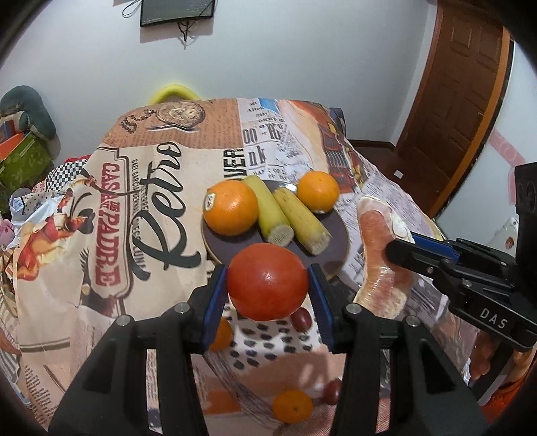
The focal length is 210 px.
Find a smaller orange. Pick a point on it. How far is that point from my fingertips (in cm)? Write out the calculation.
Where the fingertips would meet: pixel (268, 270), depth ~ 13.1 cm
Smaller orange: pixel (318, 189), depth ~ 27.5 cm
Ahead = object depth - fingertip depth = 27.5 - 13.1 = 14.4 cm
Right of the fingertips ~ 6.7 cm
Down from the fingertips ~ -7.1 cm
Distance = sqrt(ahead**2 + right**2 + down**2) = sqrt(14.4**2 + 6.7**2 + (-7.1)**2) = 17.4 cm
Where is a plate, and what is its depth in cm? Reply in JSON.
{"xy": [222, 249], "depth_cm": 23.0}
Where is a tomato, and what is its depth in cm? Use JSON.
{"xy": [267, 277], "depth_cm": 10.1}
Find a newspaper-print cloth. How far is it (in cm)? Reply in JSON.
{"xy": [120, 247], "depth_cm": 21.9}
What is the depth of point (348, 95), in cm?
135.5
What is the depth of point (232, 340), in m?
0.17
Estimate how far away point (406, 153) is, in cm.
175.8
